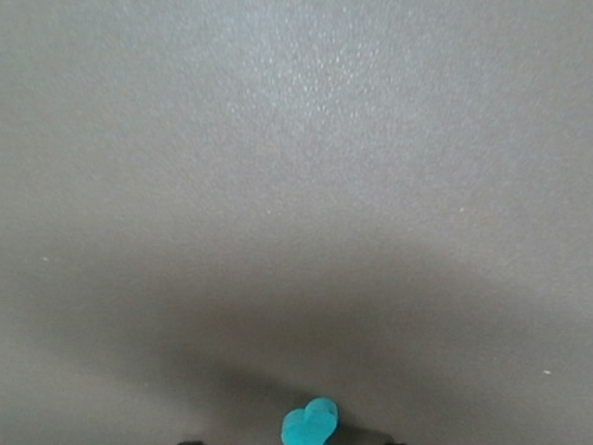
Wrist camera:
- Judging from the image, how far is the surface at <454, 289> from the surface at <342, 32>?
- roughly 7.4 cm
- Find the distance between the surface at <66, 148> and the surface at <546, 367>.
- roughly 14.5 cm
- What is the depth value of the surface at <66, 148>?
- roughly 14.8 cm
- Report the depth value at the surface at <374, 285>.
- roughly 14.7 cm
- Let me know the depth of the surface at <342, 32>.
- roughly 14.3 cm
